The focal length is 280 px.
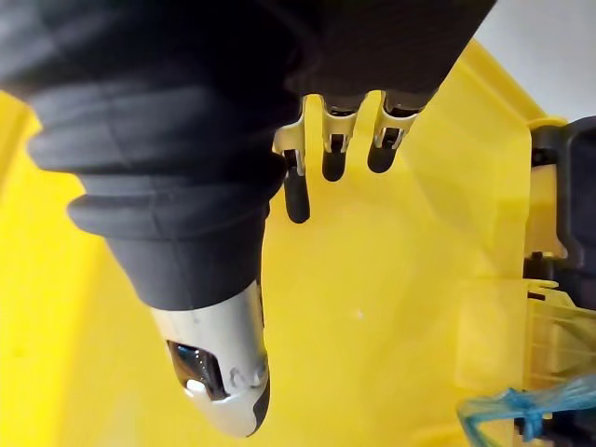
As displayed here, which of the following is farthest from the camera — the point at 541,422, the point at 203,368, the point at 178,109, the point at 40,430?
the point at 541,422

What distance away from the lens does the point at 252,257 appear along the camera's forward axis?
0.064 metres

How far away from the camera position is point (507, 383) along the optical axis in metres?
0.218

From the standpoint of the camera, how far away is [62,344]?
0.499 feet

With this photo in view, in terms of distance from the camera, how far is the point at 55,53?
0.039 m

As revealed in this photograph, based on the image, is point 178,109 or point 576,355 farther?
point 576,355

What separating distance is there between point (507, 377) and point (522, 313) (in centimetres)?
5.2

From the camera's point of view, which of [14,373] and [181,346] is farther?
[14,373]

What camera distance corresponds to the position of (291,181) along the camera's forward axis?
0.521 feet

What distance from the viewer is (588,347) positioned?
208mm

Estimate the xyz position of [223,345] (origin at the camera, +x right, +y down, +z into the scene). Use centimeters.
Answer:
(-1.5, 2.6, 6.5)

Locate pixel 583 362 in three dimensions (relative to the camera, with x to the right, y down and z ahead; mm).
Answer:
(224, 99, 209)

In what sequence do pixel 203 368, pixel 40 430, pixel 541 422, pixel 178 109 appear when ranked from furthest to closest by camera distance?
pixel 541 422 > pixel 40 430 > pixel 203 368 > pixel 178 109

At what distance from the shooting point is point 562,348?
0.212 metres

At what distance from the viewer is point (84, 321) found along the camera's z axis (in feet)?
0.513

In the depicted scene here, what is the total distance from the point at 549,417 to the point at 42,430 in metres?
0.321

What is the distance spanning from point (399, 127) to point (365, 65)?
0.082 metres

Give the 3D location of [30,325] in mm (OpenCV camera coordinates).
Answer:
(-140, 49, 149)

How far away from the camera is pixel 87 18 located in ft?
0.118

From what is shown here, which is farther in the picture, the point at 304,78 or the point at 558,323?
the point at 558,323
